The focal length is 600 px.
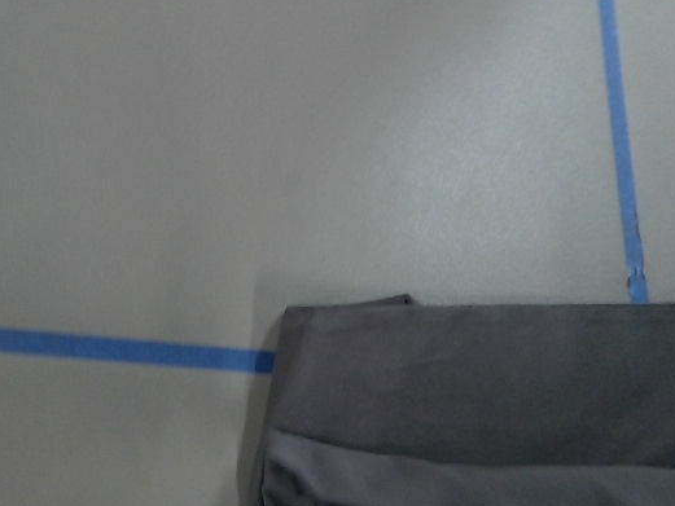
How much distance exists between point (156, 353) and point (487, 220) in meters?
0.169

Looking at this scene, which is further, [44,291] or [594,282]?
[594,282]

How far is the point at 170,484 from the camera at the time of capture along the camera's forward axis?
237mm

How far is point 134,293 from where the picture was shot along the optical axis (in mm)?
259

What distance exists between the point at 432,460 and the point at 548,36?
240 millimetres

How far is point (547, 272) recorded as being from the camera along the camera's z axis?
0.298 meters

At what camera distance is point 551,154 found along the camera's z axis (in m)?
0.320

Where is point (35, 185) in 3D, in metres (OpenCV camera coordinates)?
(-0.136, -0.030, 0.267)

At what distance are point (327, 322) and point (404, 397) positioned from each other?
0.154ft

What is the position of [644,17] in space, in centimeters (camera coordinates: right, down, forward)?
(17.9, -13.8, 36.6)

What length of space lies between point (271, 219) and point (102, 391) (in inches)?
4.15

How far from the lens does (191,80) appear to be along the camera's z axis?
298mm

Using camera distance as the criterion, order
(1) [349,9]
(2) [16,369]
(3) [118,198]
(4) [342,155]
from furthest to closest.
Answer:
(1) [349,9]
(4) [342,155]
(3) [118,198]
(2) [16,369]

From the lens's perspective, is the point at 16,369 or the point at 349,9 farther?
the point at 349,9

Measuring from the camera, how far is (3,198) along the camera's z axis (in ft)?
0.860

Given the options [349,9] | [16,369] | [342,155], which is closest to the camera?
[16,369]

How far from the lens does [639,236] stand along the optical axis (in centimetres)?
31.5

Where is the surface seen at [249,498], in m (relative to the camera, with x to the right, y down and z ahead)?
(-0.036, 0.100, 0.240)

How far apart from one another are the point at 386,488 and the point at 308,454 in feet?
0.112

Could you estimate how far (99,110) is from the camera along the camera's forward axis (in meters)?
0.284

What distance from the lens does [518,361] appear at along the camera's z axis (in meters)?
0.277

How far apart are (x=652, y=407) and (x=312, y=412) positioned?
6.29 inches

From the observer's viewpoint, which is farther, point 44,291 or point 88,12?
point 88,12
